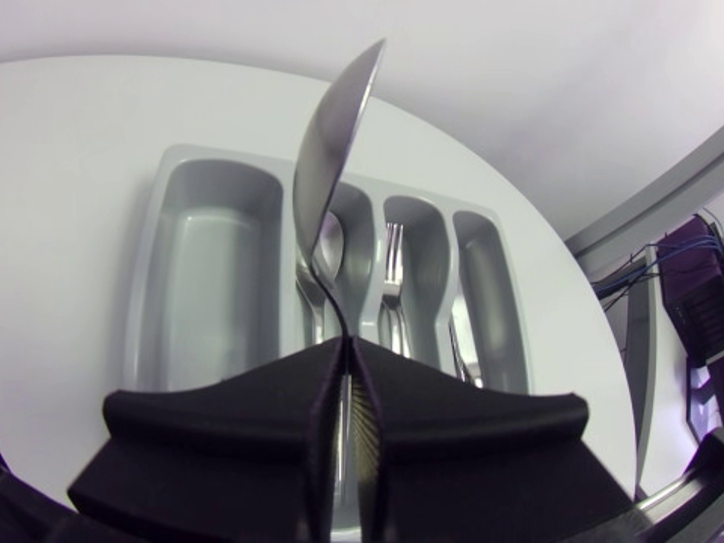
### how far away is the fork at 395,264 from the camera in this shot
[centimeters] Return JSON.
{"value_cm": 28.1}

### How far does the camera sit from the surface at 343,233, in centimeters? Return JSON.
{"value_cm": 26.3}

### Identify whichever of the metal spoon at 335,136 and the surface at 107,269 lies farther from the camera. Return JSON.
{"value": "surface at 107,269"}

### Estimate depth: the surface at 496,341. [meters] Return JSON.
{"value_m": 0.280}

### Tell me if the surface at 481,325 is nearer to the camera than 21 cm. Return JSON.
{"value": false}

